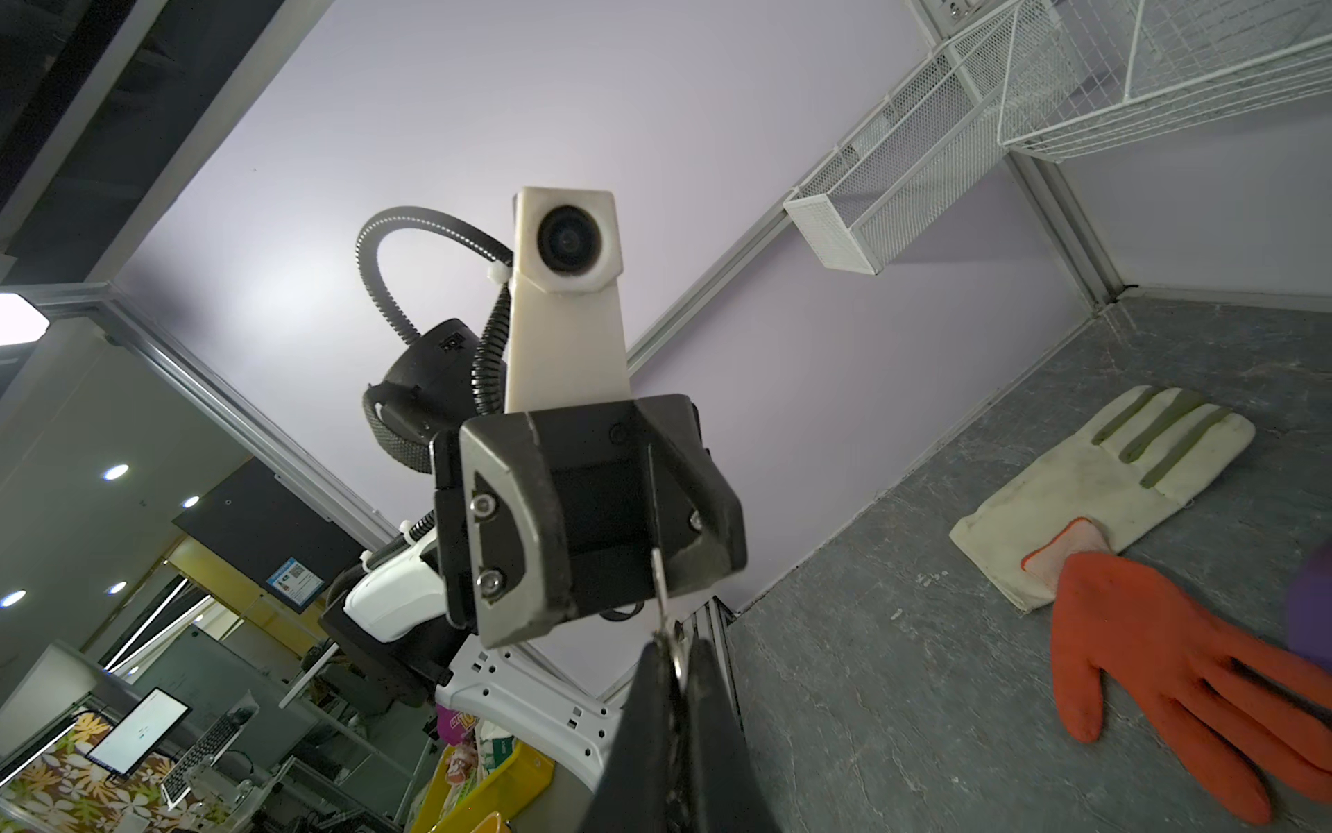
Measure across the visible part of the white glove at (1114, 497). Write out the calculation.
Real size ≈ 12.6 cm
Edges: (1067, 437), (1143, 535)
Size in pixels = sqrt((1143 - 1067)^2 + (535 - 437)^2) = 124 px
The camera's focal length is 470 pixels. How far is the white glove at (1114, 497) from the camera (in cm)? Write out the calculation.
Depth = focal length * real size / size in pixels = 470 * 12.6 / 124 = 47.8 cm
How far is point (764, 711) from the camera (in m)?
0.57
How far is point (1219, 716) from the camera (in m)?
0.30
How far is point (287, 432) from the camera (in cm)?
68.2
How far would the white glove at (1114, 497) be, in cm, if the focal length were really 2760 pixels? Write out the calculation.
Depth = focal length * real size / size in pixels = 2760 * 12.6 / 124 = 280.5 cm
